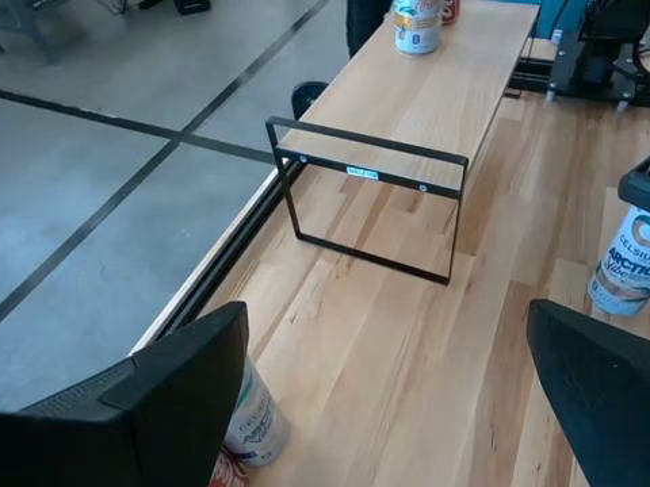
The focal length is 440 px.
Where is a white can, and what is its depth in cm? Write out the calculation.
Pixel: (423, 42)
Edge pixels: (394, 27), (440, 27)
Span in the image = 440 - 394 = 46 px
Actual span ≈ 5.6 cm
Depth = focal length · actual span / span in the image = 440 · 5.6 / 46 = 53.6 cm
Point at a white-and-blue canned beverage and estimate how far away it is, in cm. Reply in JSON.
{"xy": [646, 252], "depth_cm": 37.7}
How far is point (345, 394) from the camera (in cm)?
43.2
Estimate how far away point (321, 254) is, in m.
0.547
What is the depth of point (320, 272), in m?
0.530
